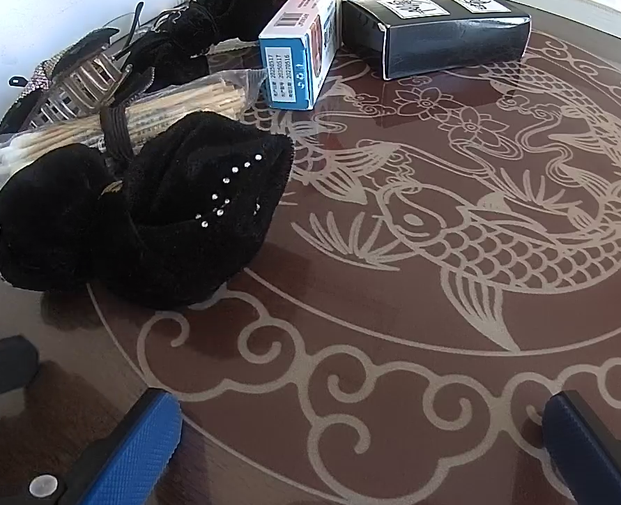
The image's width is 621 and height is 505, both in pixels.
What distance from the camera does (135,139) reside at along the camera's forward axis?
0.171m

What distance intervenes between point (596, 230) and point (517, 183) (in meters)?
0.039

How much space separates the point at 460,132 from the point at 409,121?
2.5cm

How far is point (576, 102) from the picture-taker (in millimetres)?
201

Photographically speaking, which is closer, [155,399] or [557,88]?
[155,399]

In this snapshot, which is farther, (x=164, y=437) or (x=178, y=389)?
(x=178, y=389)

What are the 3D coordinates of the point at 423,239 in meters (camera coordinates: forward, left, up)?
(0.149, -0.040, 0.005)

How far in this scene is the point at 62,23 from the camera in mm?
258

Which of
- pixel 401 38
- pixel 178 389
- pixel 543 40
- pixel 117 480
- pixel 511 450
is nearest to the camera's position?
pixel 117 480

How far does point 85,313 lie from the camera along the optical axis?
0.468 ft

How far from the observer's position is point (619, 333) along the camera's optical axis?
11.6 cm

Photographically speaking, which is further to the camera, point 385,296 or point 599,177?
point 599,177

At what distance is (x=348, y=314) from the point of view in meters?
0.133

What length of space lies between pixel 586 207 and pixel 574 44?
0.196 metres

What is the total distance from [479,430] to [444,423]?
11 millimetres

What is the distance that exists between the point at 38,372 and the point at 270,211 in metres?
0.103

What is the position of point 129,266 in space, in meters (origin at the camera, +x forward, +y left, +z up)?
(0.124, 0.056, -0.004)

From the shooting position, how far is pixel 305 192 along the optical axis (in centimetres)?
16.8

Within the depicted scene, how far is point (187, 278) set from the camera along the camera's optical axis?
0.407 feet

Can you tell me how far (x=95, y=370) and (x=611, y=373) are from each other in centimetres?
17.0

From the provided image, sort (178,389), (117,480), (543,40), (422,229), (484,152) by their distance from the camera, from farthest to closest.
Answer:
1. (543,40)
2. (484,152)
3. (422,229)
4. (178,389)
5. (117,480)

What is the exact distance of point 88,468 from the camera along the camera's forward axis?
0.072 m

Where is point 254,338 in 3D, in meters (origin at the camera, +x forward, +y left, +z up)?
(0.131, 0.018, -0.027)
